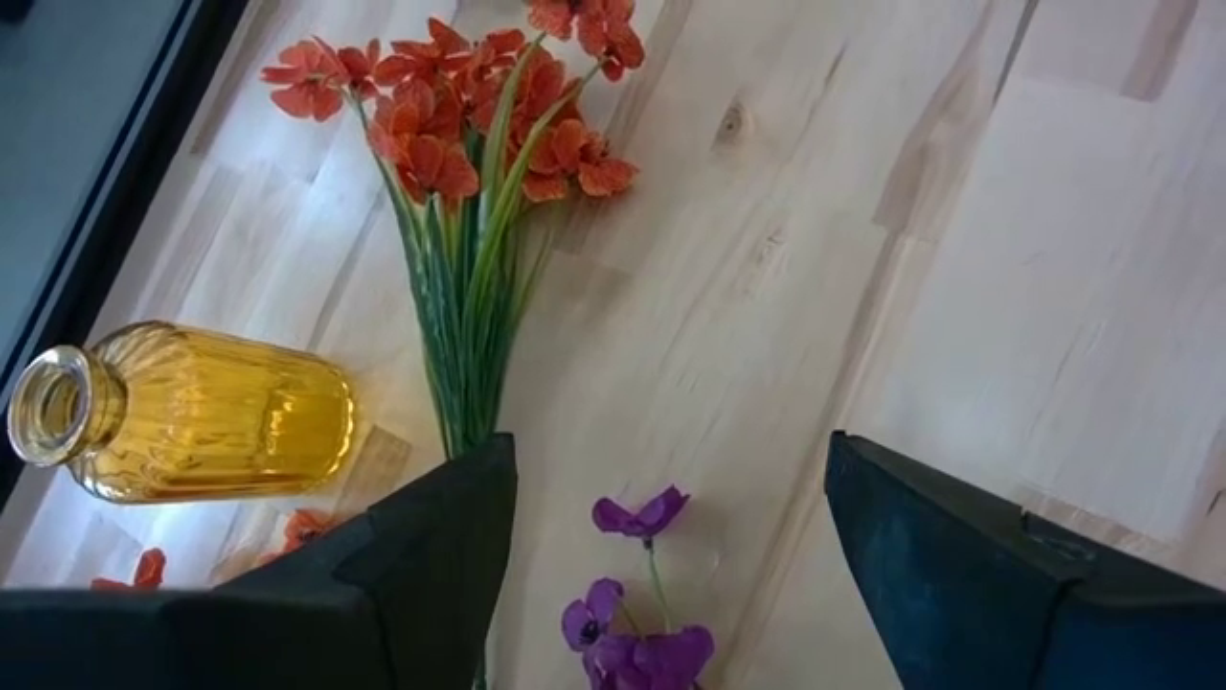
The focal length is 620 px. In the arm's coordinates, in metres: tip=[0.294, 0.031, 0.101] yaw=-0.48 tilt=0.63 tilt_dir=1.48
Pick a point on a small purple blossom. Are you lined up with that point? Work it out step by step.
Small purple blossom: pixel (667, 658)
Spot straight below the gripper: (736, 476)
Offset right in the picture ≈ -0.021 m
Offset up in the picture ≈ -0.054 m
Picture right, in the arm's axes = (cos(yaw), sin(yaw)) = (cos(-0.48), sin(-0.48)) = (0.887, -0.462)
Picture up, in the arm's axes = (-sin(yaw), cos(yaw)) = (0.462, 0.887)
Move = offset right × picture right + offset up × picture up = -0.021 × (0.887, -0.462) + (-0.054) × (0.462, 0.887) = (-0.044, -0.038) m
Goal = tip + move = (0.294, 0.031) + (-0.044, -0.038) = (0.250, -0.007) m
Distance to move = √((-0.044)² + (-0.038)²) = 0.058 m
Lined up (within 0.02 m)? 0.058 ≥ 0.02, so no
